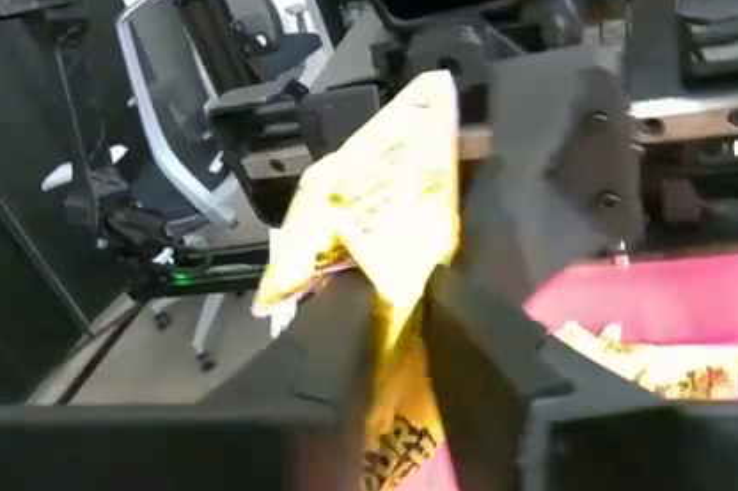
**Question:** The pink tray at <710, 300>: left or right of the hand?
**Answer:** To bring the tool in line with the pink tray at <710, 300>, nudge it right.

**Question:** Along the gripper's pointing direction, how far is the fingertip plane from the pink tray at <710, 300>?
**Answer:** In the pointing direction, the distance still to close between the jaws and the pink tray at <710, 300> is 25.7cm.

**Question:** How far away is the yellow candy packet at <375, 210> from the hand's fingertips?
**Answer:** Measured at the fingertips, my distance to the yellow candy packet at <375, 210> is 1.6cm.

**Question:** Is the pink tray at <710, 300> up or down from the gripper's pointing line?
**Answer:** In the gripper frame, pointing straight at the pink tray at <710, 300> requires the gripper to move down.

